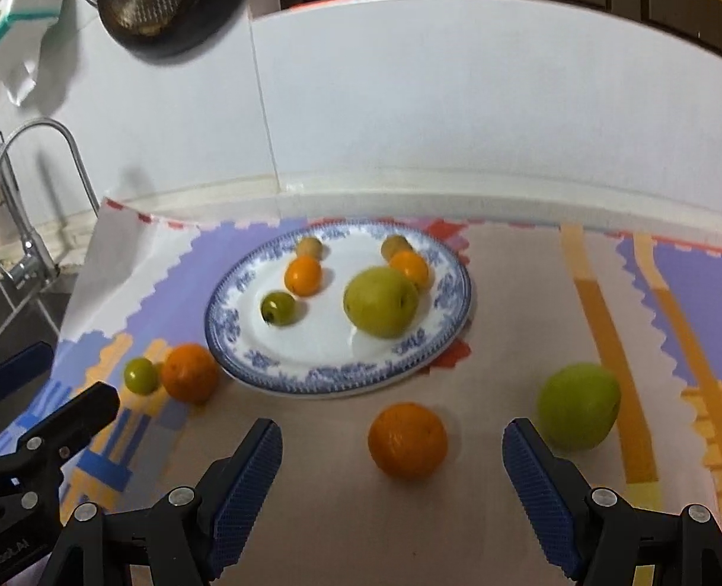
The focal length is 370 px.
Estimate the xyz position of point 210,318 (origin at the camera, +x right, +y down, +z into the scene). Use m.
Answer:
(-0.125, 0.019, 0.285)

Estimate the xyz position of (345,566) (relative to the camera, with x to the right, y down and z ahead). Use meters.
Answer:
(-0.010, 0.132, 0.142)

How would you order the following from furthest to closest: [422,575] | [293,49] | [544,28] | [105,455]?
[293,49] > [544,28] > [105,455] > [422,575]

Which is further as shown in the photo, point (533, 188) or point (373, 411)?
point (533, 188)

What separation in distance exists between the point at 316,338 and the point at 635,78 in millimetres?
379

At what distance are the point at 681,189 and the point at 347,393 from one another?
0.41 m

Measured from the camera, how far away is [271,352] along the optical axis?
0.846 feet

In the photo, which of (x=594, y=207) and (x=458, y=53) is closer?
(x=458, y=53)

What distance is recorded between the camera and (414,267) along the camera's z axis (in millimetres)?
283

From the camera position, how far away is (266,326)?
0.932ft

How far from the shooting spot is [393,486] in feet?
0.57

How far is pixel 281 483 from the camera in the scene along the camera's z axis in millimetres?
183

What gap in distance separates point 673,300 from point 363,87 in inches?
14.21

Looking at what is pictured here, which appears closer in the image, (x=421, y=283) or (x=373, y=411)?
(x=373, y=411)

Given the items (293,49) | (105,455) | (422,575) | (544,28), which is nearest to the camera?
(422,575)

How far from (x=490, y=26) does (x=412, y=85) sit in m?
0.10

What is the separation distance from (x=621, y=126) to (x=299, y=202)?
1.162 ft

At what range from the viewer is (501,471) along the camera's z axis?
170 mm

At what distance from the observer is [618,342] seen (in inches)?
8.94

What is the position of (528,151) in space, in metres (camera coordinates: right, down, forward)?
(0.162, -0.143, 0.316)

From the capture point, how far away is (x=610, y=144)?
0.28m

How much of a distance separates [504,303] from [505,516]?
0.559 ft

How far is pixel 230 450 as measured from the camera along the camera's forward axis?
0.20m
